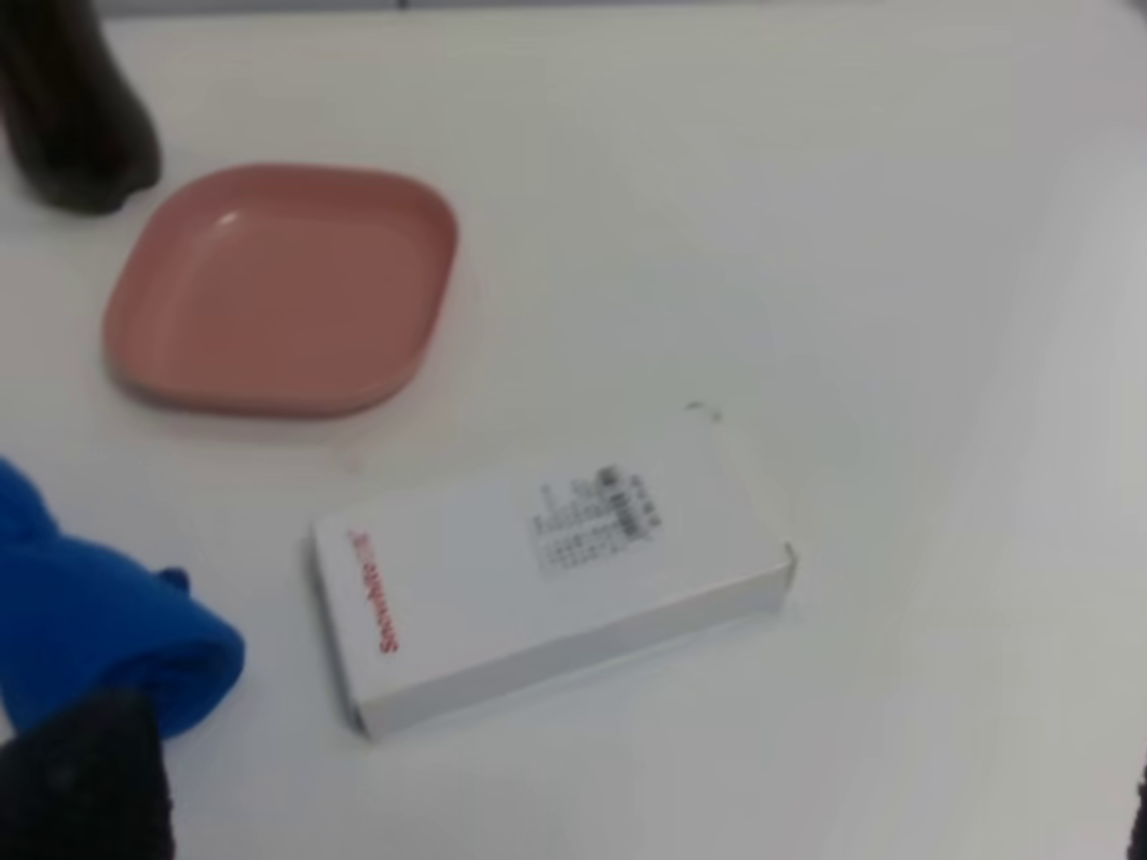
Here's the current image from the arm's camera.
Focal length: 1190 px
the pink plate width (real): 5 inches
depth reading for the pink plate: 20 inches
